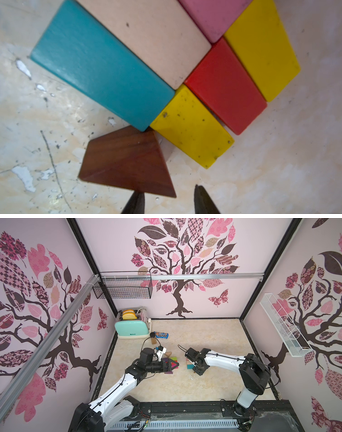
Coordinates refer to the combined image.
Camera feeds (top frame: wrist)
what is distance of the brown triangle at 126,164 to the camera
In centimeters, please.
7.8

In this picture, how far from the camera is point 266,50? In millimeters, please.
95

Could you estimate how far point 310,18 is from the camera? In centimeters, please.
11.3

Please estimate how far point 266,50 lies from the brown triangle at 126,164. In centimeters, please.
10.2

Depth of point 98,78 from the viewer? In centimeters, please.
7.2

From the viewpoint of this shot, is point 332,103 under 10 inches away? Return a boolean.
true

